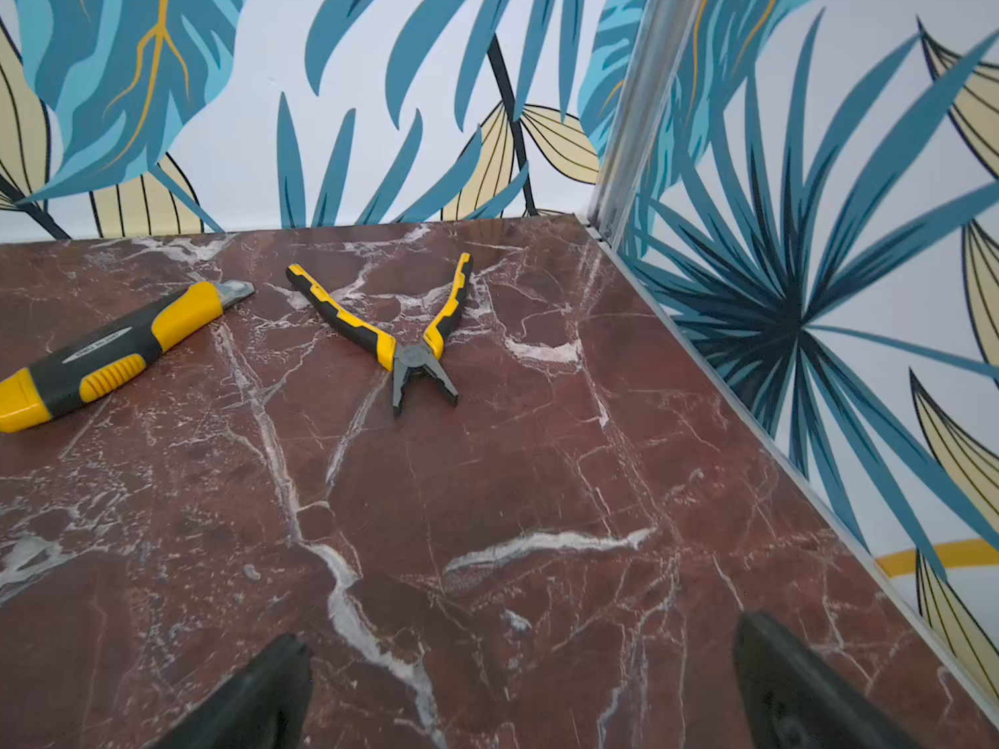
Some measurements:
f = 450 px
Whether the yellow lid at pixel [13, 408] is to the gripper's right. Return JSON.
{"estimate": false}
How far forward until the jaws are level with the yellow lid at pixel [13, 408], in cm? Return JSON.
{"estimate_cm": 13.8}
